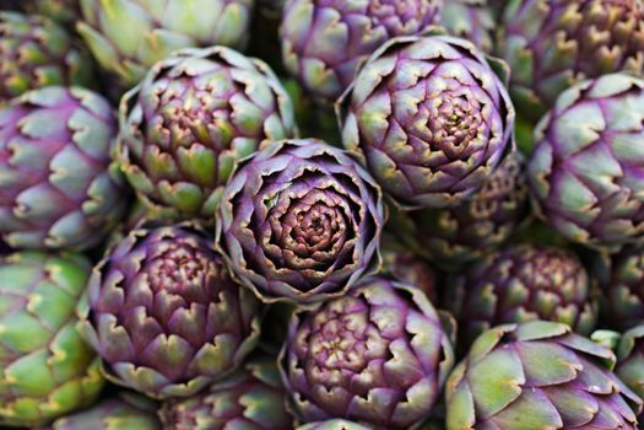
The artichoke located at (167, 313) sits 59.5 centimetres from the camera.
The artichoke located at (167, 313) is roughly 8.3 centimetres across.
